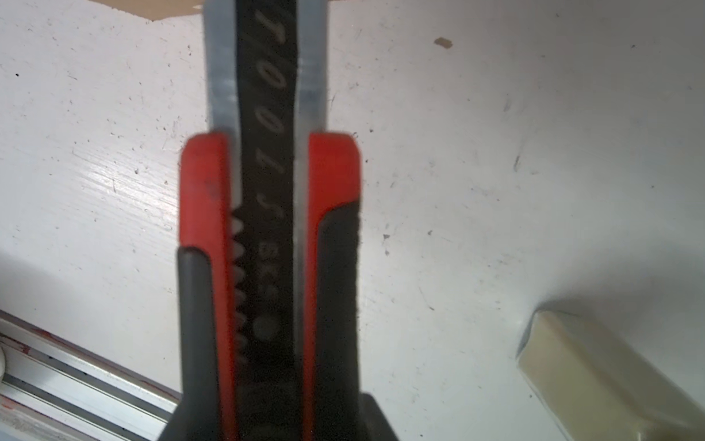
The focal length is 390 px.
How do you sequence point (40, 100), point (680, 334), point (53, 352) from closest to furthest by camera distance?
point (40, 100) → point (53, 352) → point (680, 334)

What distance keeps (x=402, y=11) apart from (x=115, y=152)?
18.1 cm

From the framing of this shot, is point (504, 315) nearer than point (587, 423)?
No

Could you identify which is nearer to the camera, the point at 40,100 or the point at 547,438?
the point at 40,100

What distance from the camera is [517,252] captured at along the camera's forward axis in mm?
253

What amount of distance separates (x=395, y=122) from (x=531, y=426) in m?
0.211

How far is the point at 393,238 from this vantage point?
244 mm

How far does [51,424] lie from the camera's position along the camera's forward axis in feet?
0.870

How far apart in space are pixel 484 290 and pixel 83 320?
266 millimetres

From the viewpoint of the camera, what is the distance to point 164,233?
23.0 centimetres

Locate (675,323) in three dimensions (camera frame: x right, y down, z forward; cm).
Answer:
(18.6, 5.5, 27.5)

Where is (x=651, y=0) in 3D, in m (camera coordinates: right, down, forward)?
(0.145, -0.103, 0.217)

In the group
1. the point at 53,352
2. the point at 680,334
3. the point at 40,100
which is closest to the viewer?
the point at 40,100

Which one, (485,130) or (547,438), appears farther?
(547,438)

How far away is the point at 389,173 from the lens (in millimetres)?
232

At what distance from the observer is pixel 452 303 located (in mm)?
261

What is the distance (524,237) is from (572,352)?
60 mm

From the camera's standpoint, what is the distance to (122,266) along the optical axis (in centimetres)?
23.4

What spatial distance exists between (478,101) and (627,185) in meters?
0.094

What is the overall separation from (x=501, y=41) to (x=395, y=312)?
15.7 centimetres

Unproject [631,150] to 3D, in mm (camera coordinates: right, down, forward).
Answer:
(146, -37, 240)

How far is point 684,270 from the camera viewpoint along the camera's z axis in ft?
0.868

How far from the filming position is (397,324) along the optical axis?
263 millimetres
